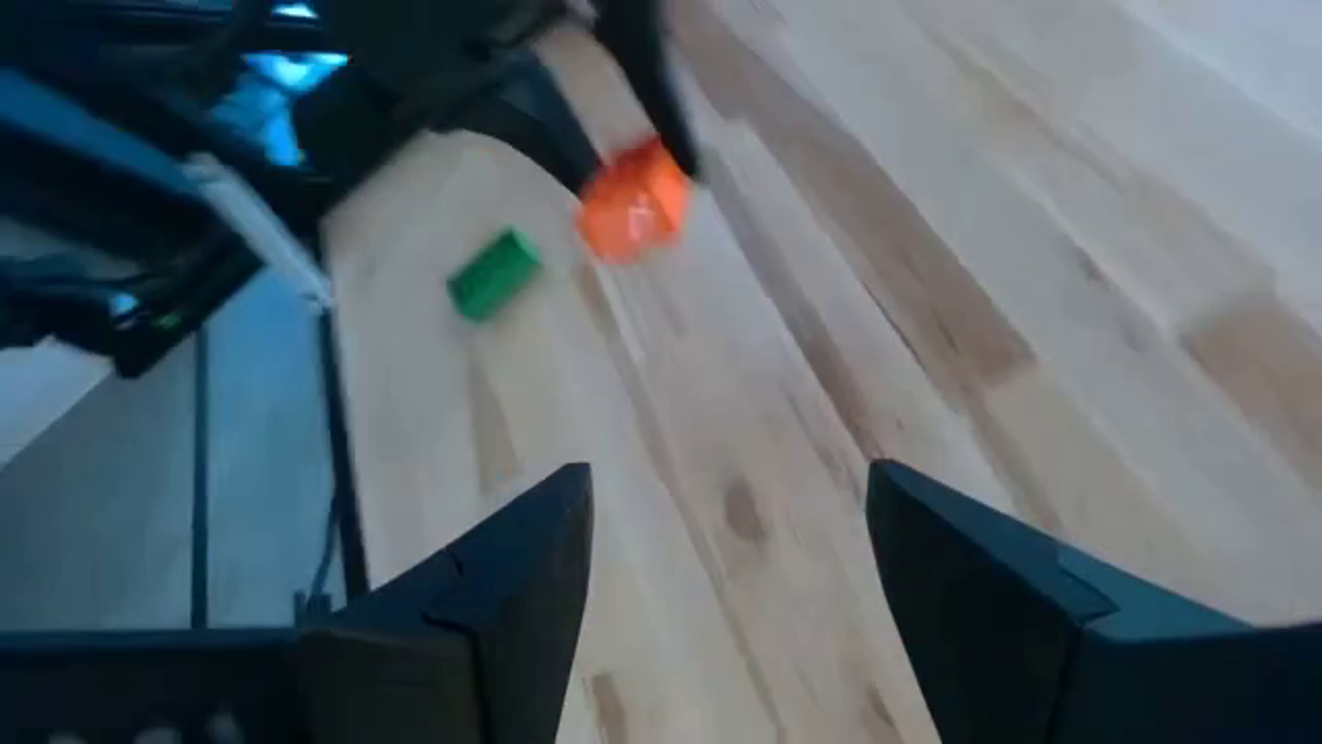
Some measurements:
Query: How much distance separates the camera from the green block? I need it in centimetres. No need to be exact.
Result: 45 centimeters
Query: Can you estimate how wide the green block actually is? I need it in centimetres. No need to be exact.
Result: 4 centimeters
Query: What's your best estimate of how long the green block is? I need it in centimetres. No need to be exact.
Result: 7 centimeters
